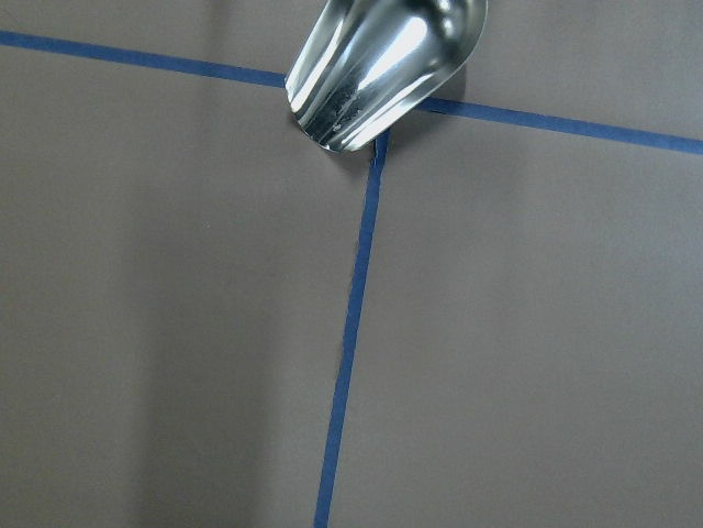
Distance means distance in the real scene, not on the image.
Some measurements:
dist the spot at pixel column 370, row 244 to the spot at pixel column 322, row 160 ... 7.0 cm
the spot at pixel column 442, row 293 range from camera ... 36.7 cm
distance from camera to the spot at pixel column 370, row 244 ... 36.6 cm
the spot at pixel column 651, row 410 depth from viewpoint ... 36.9 cm
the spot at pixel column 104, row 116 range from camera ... 36.3 cm
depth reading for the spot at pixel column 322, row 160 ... 36.4 cm
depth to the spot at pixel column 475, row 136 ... 36.5 cm
